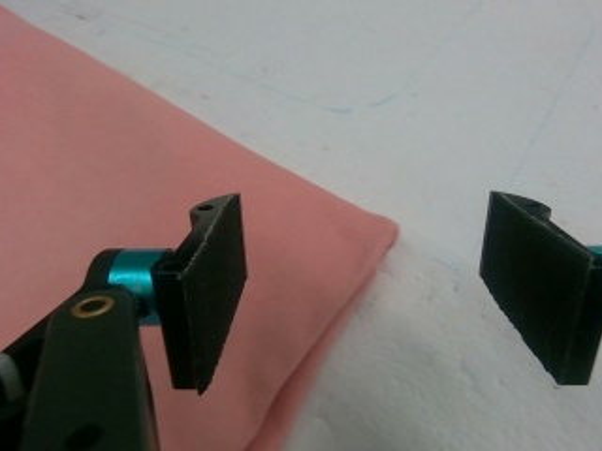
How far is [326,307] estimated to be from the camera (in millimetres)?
144

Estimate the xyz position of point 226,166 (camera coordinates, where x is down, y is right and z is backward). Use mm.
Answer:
(-27, -34, -189)

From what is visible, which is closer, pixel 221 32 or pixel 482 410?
pixel 482 410

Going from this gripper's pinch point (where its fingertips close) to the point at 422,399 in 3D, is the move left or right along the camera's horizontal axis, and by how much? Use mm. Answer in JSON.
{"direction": "right", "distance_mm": 22}

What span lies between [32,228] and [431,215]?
6.51 inches

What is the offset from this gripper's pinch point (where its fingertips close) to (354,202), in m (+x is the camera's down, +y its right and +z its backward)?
(-0.016, 0.008, -0.060)

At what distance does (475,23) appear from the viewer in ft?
0.82

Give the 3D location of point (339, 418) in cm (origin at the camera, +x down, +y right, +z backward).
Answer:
(5.8, 1.2, -12.2)

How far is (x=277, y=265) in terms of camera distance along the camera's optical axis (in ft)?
0.51

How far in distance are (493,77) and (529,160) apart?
0.06 m

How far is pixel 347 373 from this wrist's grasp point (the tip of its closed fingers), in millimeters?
45

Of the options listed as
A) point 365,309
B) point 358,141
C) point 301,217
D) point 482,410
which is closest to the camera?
point 482,410

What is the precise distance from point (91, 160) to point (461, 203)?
171 millimetres

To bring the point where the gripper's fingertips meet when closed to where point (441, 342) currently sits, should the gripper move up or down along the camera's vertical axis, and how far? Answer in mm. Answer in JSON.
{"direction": "down", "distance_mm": 33}

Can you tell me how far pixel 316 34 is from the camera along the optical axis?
257mm

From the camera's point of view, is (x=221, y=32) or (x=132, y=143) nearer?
(x=132, y=143)

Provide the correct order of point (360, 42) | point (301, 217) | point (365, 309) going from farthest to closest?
point (360, 42)
point (301, 217)
point (365, 309)

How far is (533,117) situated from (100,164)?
21.0cm

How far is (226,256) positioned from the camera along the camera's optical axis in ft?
0.30

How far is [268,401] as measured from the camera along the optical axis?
0.13m

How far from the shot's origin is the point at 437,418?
11.9 centimetres

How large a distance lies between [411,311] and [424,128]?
9.8 centimetres

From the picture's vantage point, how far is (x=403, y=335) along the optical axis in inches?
5.33

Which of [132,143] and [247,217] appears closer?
[247,217]

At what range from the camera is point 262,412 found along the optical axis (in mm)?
125

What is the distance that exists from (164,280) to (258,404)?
0.239 feet

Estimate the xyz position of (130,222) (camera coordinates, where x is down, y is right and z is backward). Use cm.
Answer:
(-0.1, -7.0, -17.2)
